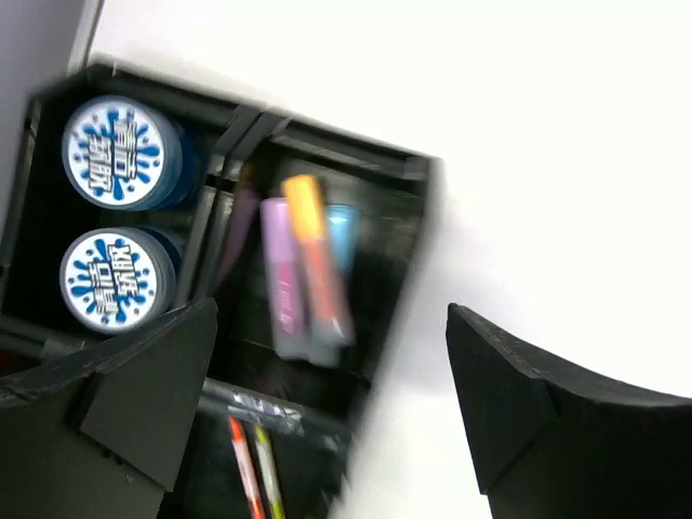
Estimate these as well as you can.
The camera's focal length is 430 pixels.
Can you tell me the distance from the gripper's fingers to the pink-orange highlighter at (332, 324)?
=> 15.5 centimeters
